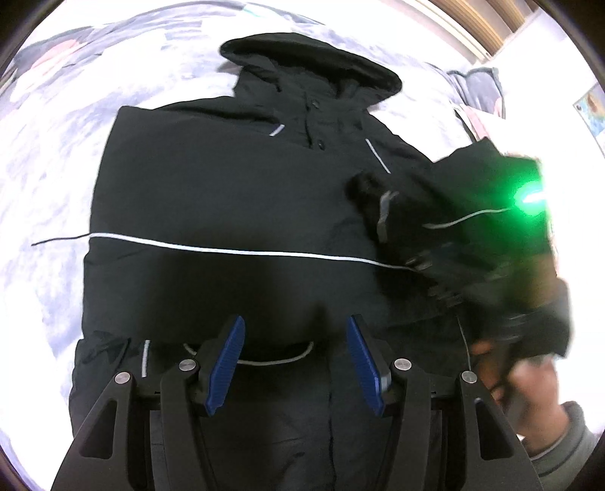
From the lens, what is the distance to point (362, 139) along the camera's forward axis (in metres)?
0.277

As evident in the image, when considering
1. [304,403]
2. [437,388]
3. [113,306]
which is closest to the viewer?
[437,388]

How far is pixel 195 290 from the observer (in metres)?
0.170

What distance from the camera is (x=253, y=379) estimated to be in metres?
0.162

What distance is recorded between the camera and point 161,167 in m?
0.187

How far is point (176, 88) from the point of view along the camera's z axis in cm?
24.1

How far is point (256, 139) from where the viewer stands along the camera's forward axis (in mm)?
229

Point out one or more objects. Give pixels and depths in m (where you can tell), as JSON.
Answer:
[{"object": "patterned bedspread", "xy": [56, 158]}, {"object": "black jacket", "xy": [211, 197], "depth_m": 0.198}]

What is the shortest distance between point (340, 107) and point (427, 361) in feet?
1.122

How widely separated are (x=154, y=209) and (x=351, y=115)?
27.3 cm

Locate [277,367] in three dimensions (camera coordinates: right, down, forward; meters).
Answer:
(-0.015, 0.087, 0.171)

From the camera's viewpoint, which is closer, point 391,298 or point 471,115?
point 391,298

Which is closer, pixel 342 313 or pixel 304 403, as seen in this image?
pixel 304 403

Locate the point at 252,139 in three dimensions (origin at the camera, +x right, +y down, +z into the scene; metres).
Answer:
(-0.048, -0.128, 0.228)

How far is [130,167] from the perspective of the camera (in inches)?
6.90

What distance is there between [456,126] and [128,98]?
0.747 m

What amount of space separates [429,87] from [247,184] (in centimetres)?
67.9

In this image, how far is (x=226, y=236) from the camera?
0.192 meters
